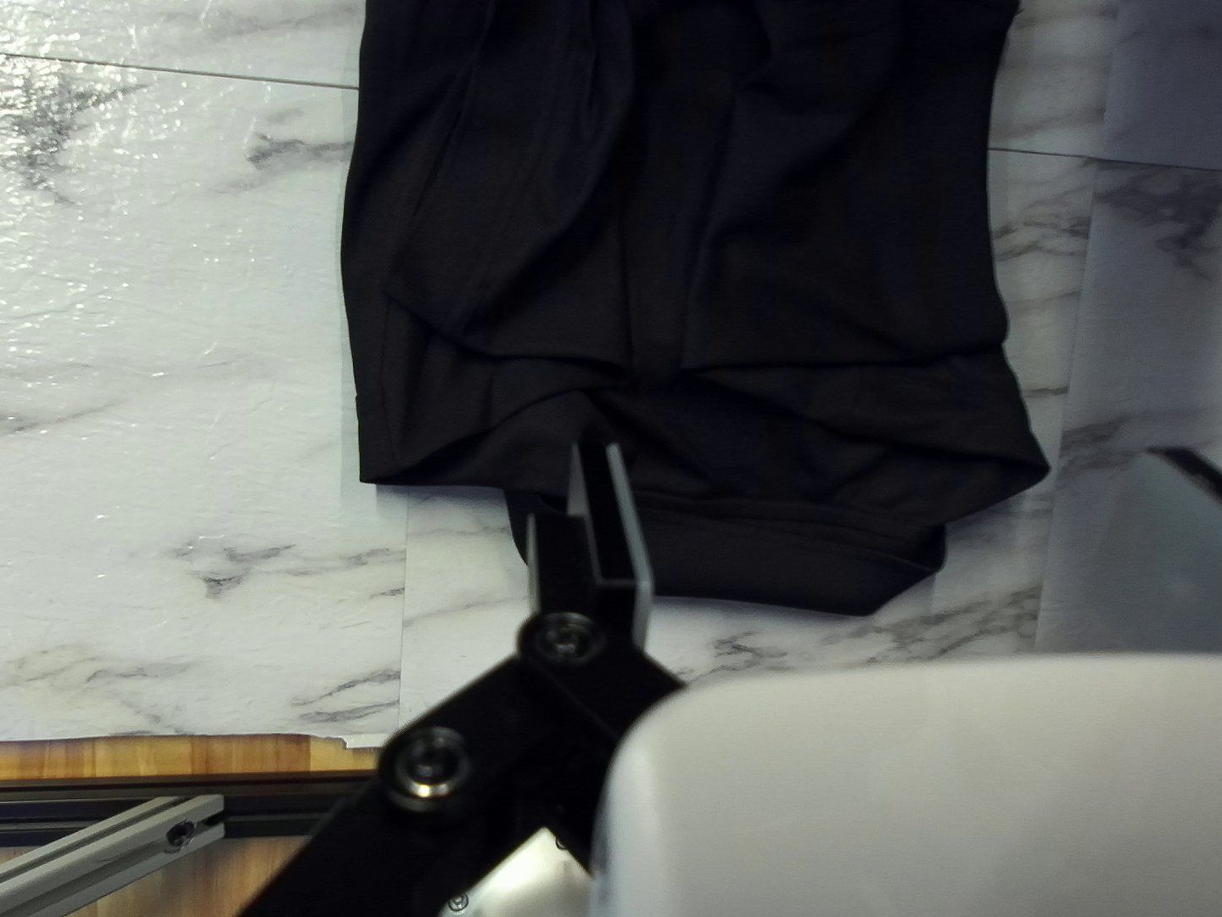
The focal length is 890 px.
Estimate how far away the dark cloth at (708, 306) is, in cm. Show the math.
Actual span ~ 27.7 cm
Opposite edges: (347, 306), (1003, 306)
Span in pixels = 1003 - 347 = 656 px
Distance = focal length * actual span / span in pixels = 890 * 27.7 / 656 = 37.6 cm
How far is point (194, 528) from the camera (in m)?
0.372
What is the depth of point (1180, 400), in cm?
43.0
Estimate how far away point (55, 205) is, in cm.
34.8
